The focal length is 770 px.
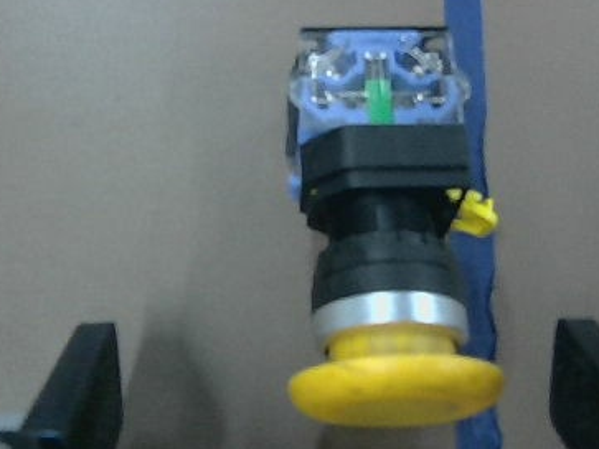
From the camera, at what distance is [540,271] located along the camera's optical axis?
0.580 feet

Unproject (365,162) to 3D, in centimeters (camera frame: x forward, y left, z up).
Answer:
(15.0, -1.3, 1.2)

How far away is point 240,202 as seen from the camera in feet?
0.59

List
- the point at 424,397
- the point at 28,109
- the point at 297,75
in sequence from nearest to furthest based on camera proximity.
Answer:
the point at 424,397, the point at 297,75, the point at 28,109

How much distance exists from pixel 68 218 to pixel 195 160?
3.2 centimetres

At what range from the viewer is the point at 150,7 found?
0.20m

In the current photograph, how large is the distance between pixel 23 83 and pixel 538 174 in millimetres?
128

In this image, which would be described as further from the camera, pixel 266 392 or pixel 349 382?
pixel 266 392

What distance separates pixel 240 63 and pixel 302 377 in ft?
0.29

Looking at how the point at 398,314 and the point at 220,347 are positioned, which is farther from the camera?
the point at 220,347

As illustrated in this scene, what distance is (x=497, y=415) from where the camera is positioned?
16.5 cm

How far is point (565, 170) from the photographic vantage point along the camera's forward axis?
186mm

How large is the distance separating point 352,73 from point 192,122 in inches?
1.83

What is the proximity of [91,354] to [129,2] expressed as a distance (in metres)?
0.10

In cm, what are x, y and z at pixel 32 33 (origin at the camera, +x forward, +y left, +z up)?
(19.3, 6.9, 4.9)

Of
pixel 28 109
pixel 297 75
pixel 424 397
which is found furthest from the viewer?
pixel 28 109

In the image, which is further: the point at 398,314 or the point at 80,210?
the point at 80,210

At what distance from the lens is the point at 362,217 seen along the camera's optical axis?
0.15m

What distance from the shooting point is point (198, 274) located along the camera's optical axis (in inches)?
6.80

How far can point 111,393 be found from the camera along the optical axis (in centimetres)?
14.1

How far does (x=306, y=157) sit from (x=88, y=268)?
56 mm

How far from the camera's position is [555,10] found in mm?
204

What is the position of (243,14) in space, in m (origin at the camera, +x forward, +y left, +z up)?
(0.198, 0.015, 0.055)
